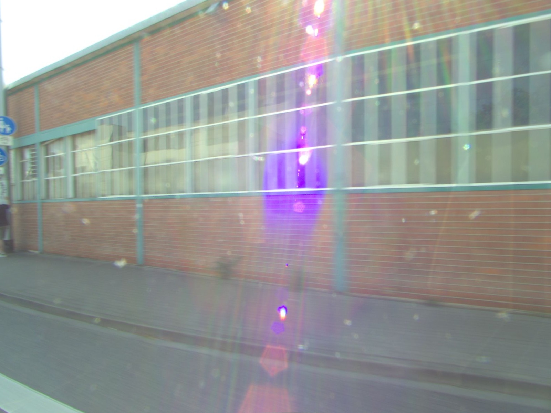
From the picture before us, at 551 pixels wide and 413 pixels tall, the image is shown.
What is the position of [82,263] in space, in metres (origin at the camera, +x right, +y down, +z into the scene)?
(-4.80, 1.36, 8.61)

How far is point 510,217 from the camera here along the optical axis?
4.15 metres

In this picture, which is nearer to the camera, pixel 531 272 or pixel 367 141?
pixel 531 272

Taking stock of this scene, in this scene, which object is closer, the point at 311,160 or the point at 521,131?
the point at 521,131

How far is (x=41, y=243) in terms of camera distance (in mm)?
10801

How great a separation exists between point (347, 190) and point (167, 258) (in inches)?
174

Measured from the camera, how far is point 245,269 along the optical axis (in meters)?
6.24

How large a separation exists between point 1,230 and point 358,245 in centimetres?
1099

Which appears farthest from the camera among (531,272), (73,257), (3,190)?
(3,190)

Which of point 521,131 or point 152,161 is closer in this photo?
point 521,131

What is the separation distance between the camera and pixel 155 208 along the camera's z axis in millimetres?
7694

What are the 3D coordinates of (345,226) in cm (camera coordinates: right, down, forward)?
(107, 30, 509)

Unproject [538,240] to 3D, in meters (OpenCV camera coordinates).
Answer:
(3.23, 0.40, 4.01)

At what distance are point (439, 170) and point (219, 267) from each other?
417 centimetres

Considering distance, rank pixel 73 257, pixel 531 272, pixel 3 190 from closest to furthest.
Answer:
pixel 531 272
pixel 73 257
pixel 3 190

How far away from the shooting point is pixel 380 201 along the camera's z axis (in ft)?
16.1

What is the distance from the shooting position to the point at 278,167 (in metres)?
6.60

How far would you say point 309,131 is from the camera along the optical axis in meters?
6.38

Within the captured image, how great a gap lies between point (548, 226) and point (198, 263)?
5783 mm

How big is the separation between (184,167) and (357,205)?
473 centimetres

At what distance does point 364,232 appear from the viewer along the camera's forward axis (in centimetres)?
499

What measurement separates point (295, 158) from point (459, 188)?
8.47 ft

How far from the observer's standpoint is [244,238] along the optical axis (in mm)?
6253
